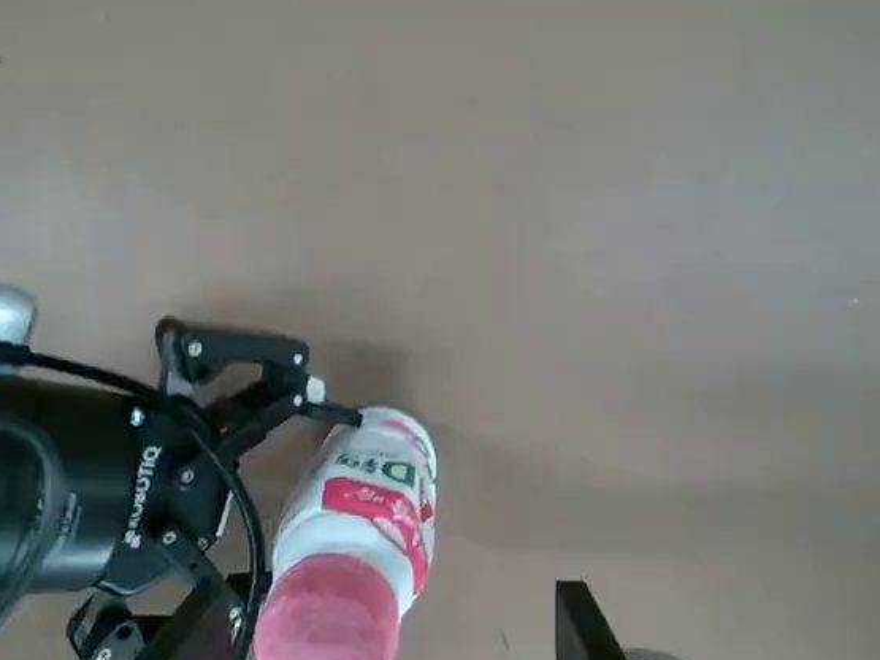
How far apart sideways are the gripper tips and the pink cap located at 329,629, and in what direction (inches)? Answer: Left by 0.8 inches.
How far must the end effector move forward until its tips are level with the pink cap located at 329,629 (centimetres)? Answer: 1.6 centimetres.
